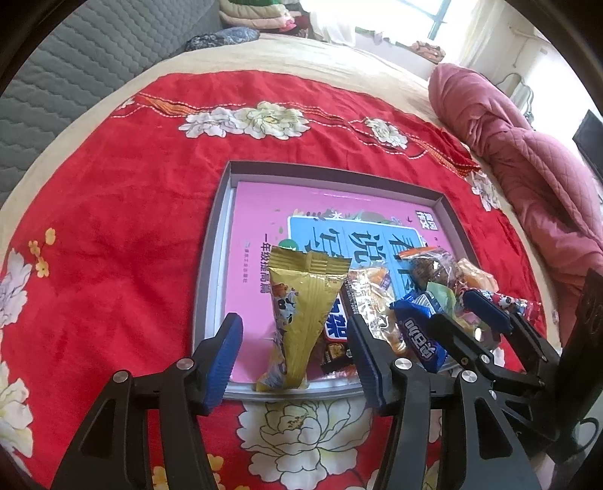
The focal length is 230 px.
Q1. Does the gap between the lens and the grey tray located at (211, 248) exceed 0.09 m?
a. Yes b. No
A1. a.

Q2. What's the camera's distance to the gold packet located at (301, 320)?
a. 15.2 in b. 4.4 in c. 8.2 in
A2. b.

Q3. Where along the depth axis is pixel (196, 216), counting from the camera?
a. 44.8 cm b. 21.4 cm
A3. b.

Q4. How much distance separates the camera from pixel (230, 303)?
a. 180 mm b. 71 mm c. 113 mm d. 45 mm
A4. a.

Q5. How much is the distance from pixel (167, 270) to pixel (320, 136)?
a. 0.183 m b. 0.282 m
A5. b.

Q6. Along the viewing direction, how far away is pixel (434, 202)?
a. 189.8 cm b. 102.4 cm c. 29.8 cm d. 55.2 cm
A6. c.

